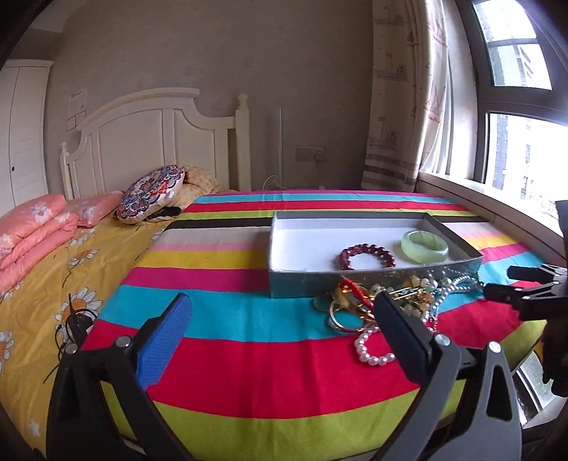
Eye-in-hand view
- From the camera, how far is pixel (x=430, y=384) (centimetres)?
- Somewhere near 4.1 cm.
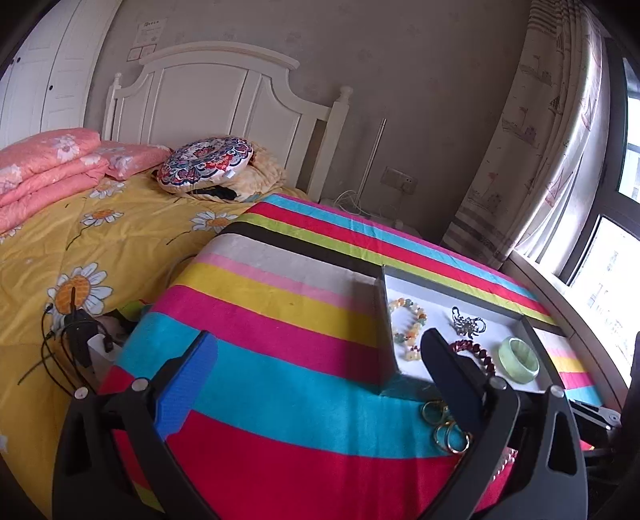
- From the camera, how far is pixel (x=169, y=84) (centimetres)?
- Somewhere near 88.7 cm.
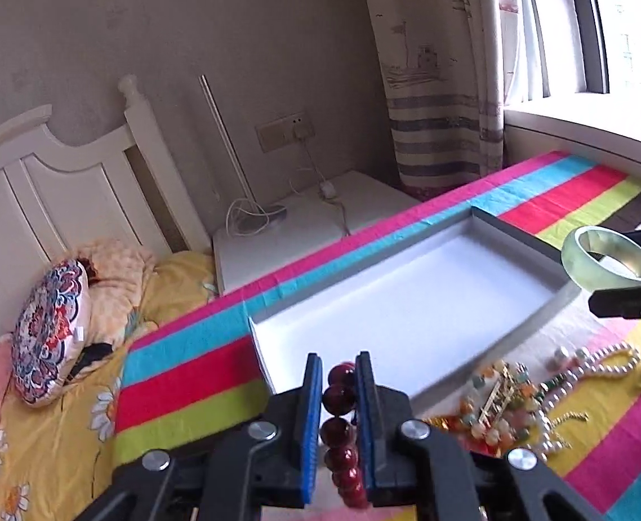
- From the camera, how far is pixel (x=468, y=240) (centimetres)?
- Somewhere near 37.9 cm.
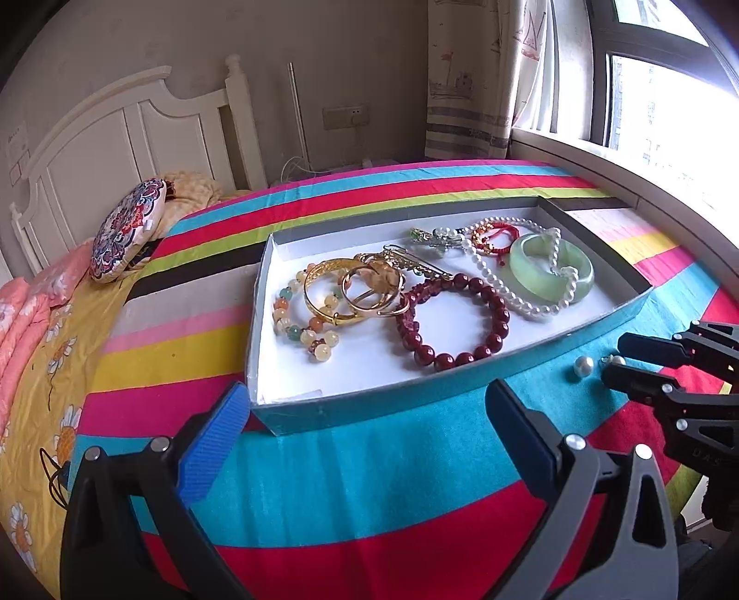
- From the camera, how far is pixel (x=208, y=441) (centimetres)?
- Somewhere near 7.3 cm.
